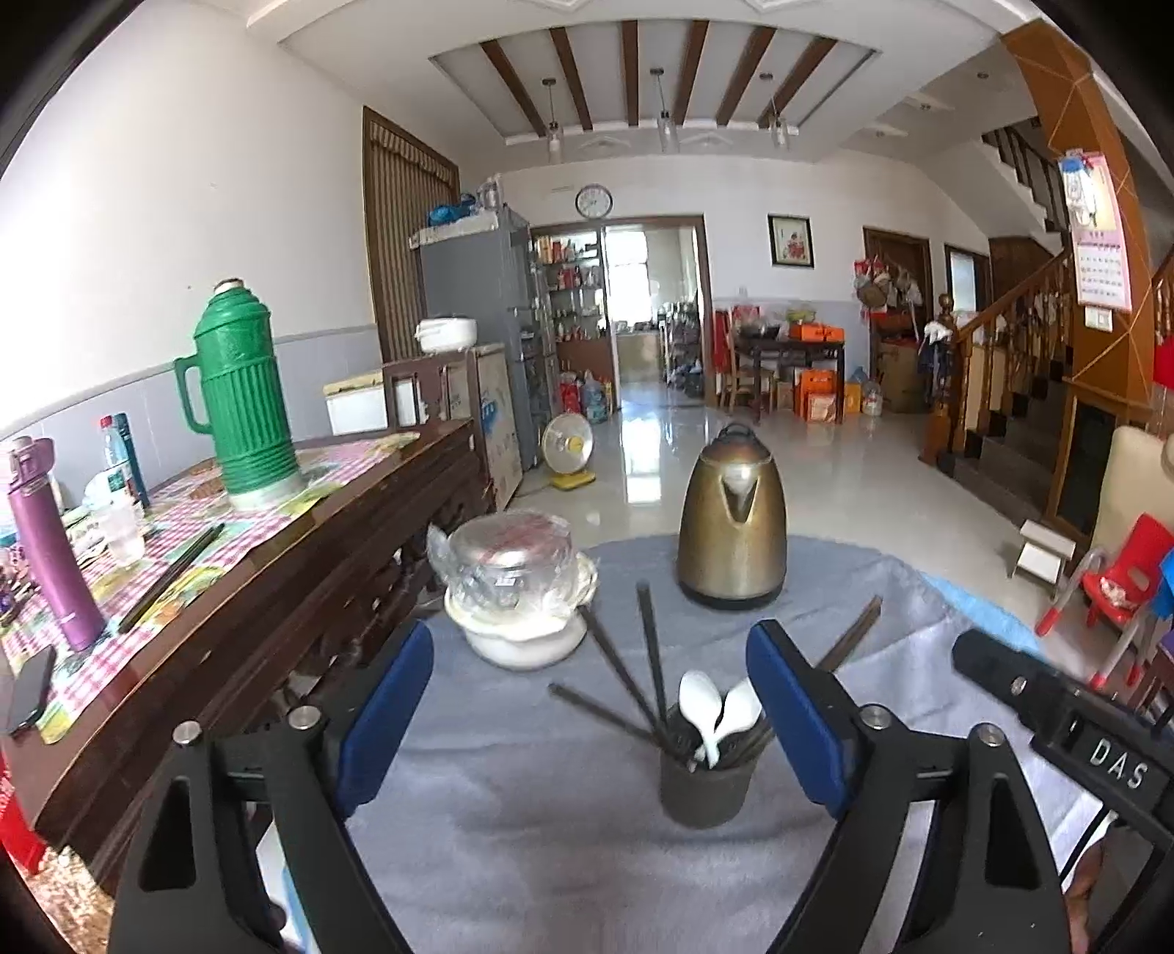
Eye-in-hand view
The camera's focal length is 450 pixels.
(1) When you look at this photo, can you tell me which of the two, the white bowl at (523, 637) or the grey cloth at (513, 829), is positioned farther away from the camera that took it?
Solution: the white bowl
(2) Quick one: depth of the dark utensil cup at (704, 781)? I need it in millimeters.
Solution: around 261 millimeters
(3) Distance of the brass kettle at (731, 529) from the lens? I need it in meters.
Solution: around 0.529 meters
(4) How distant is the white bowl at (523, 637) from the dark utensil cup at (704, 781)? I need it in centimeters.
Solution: around 24.4 centimeters
